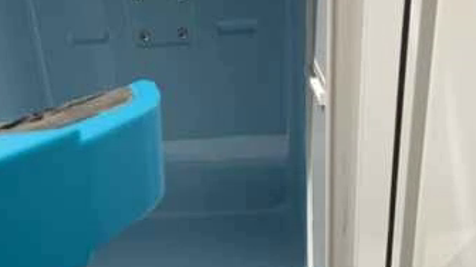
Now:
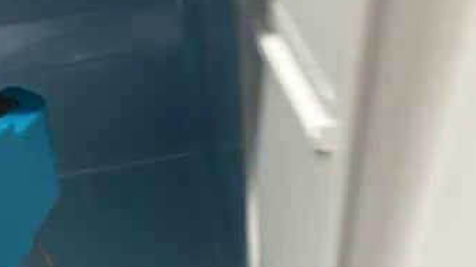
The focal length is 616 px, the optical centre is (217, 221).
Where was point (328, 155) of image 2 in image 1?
[325, 106]
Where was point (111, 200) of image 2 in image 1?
[230, 228]
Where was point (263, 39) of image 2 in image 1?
[312, 78]
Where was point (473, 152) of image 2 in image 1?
[371, 88]
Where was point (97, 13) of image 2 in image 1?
[240, 113]
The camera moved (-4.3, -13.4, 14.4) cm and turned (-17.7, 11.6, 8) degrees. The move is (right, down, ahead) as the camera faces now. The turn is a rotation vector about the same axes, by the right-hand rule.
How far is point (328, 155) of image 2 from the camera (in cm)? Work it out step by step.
In image 1: (325, 106)
Lens distortion: small
With the camera's turn undone = (325, 106) rotated by (17.7, -11.6, -8) degrees = (171, -114)
Disparity in y = -114 - 155 = -269 px
Pixels from centre = -114 - 221 = -335 px
Depth = (focal length * move down - pixels from centre * move ahead) / disparity = (616 * (-13.4) - (-335) * 14.4) / (-269) = (-8254.4 - (-4824)) / (-269) = -3430.4 / (-269) = 12.8 cm
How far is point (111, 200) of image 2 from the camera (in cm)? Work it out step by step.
In image 1: (230, 228)
Lens distortion: small
With the camera's turn undone = (230, 228) rotated by (17.7, -11.6, -8) degrees = (88, 38)
Disparity in y = 38 - 200 = -162 px
Pixels from centre = 38 - 221 = -183 px
Depth = (focal length * move down - pixels from centre * move ahead) / disparity = (616 * (-13.4) - (-183) * 14.4) / (-162) = (-8254.4 - (-2635.2)) / (-162) = -5619.2 / (-162) = 34.7 cm
